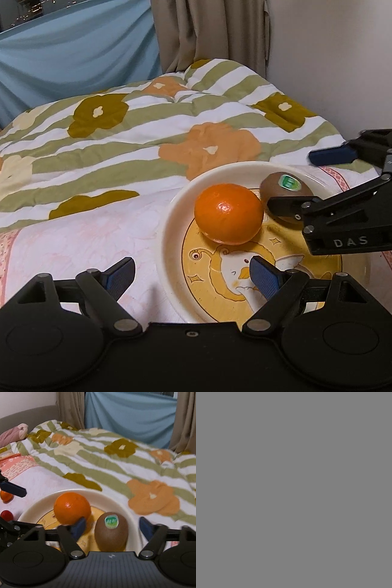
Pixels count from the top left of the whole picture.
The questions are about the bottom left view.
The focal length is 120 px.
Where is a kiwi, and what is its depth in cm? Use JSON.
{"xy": [111, 534], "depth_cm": 15.0}
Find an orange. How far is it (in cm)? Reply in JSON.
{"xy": [72, 508], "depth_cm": 16.6}
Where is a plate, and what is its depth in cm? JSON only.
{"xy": [34, 504], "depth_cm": 18.5}
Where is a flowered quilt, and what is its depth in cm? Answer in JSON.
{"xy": [125, 469], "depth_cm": 68.6}
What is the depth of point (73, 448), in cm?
86.6
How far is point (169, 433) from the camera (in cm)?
108.1
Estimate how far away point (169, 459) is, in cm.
87.4
